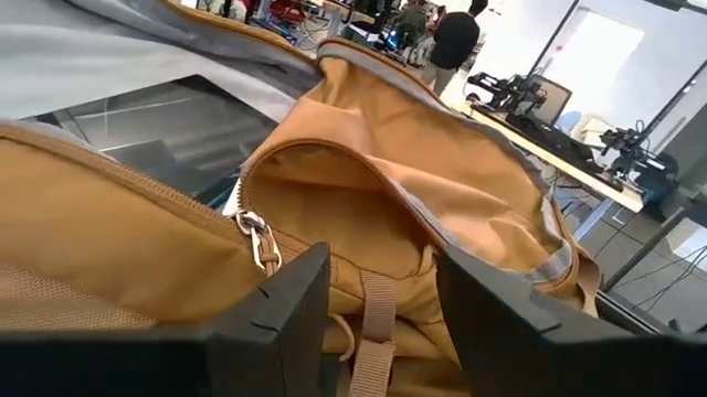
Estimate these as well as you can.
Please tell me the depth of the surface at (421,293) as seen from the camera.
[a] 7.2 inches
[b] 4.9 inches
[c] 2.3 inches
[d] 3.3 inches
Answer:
[a]
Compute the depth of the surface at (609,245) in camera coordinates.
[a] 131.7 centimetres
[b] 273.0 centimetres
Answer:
[b]
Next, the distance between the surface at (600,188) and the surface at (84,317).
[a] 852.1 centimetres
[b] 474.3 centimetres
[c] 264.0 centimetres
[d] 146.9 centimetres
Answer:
[c]
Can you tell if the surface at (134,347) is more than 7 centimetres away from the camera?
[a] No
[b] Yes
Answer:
[a]
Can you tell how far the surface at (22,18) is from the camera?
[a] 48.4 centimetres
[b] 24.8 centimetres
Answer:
[b]
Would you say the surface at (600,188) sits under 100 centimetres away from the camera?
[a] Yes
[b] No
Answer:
[b]
